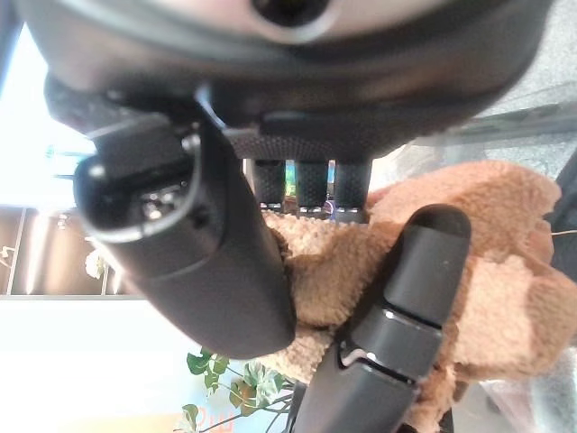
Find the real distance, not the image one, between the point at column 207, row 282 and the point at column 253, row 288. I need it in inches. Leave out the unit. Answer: 0.6
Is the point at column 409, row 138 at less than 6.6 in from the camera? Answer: yes
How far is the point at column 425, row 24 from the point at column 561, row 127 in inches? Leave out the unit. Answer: 26.9
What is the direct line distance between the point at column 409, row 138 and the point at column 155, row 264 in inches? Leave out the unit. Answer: 2.8
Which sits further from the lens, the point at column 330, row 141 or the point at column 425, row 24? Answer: point at column 330, row 141
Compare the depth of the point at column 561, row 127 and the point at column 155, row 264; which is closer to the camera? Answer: point at column 155, row 264
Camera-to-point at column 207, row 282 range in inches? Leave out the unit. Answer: 2.8
